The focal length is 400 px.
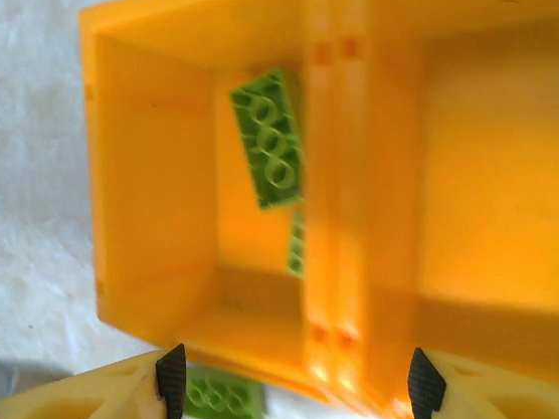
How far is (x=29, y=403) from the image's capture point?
67 mm

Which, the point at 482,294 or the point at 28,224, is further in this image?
the point at 28,224

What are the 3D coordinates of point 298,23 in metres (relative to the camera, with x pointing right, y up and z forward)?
(0.008, 0.076, 0.164)

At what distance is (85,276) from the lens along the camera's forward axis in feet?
1.068

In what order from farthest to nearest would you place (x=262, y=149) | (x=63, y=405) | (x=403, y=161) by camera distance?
(x=262, y=149) > (x=403, y=161) > (x=63, y=405)

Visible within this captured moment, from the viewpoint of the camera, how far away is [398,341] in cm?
15.8

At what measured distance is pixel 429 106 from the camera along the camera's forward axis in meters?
0.174

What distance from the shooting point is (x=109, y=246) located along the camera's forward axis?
0.607 feet

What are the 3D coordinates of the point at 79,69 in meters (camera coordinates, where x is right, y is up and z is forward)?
(-0.150, 0.105, 0.304)

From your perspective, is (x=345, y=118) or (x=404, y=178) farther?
(x=404, y=178)

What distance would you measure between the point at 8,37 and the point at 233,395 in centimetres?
35.0

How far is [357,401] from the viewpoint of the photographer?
129 mm

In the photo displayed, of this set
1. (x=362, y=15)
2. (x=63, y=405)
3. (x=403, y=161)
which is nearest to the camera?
(x=63, y=405)

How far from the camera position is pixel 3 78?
360mm

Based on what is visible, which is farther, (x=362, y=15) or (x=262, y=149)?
(x=262, y=149)

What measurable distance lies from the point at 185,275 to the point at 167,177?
57 mm

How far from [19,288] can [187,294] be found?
25.2 centimetres

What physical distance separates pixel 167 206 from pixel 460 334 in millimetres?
158

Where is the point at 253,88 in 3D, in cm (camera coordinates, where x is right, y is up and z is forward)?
(-1.2, 5.9, 19.6)

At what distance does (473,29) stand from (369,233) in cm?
10.3

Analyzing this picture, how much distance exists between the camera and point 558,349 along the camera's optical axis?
0.156 m

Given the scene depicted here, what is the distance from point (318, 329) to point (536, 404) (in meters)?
0.070

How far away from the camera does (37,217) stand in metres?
0.354
